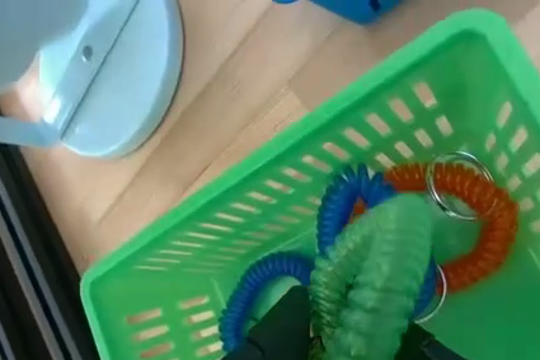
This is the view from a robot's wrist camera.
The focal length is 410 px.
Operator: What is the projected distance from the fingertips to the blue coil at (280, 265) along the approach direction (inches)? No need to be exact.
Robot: 2 in.
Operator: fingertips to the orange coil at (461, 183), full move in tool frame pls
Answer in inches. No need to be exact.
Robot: Right 2 in, up 1 in, forward 1 in.
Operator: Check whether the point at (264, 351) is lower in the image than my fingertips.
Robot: Yes.
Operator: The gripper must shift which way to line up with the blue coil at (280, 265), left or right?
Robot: Left.
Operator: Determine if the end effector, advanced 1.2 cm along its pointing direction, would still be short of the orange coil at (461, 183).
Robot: Yes.
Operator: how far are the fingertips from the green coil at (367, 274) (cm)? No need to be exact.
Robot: 3 cm.
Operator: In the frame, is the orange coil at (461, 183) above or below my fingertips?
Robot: Above.
